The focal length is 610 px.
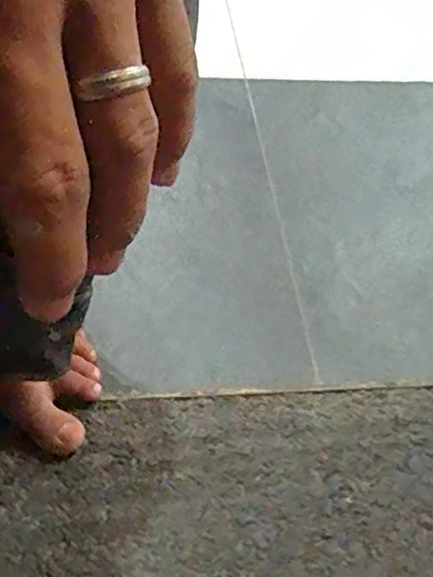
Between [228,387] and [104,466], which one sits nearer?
[104,466]

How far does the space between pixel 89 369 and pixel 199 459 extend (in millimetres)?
119

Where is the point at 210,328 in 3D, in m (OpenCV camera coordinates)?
(-0.006, 0.038, 0.590)

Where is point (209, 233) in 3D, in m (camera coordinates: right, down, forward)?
(-0.008, -0.062, 0.678)

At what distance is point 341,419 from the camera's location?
533 mm

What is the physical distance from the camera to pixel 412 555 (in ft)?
1.53

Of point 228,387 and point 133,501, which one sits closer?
point 133,501

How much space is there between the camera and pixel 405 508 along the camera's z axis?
486 millimetres

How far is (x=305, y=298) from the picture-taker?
62.7 centimetres

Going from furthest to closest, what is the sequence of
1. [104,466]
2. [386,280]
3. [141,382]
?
[386,280]
[141,382]
[104,466]

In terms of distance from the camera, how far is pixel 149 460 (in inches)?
19.44

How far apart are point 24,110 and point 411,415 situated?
493mm

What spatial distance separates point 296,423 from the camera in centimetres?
52.7

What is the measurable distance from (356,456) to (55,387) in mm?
254

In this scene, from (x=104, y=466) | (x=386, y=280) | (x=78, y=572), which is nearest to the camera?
(x=78, y=572)

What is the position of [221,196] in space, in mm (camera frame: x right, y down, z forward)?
(6, -109, 712)

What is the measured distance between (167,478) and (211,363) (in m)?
0.12

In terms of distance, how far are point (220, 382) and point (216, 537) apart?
0.13m

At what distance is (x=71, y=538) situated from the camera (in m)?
0.45

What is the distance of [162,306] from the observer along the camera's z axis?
0.60 metres

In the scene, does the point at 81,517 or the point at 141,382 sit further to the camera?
the point at 141,382

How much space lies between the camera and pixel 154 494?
47.6cm

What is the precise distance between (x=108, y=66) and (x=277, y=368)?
45.1 cm
